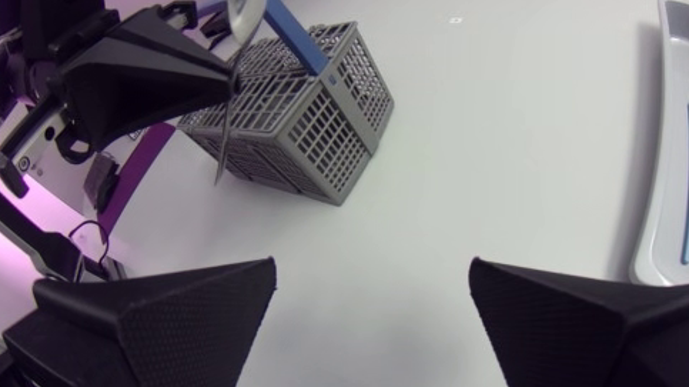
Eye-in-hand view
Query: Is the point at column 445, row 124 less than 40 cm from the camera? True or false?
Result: true
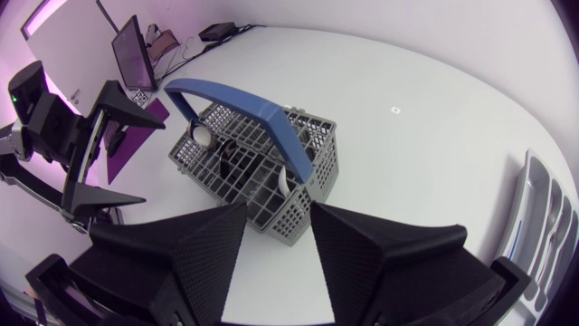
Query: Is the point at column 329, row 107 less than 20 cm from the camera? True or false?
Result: false
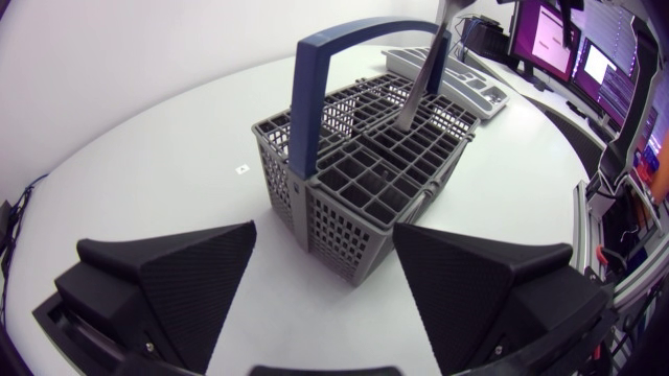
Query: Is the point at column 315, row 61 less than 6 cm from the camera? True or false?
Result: false
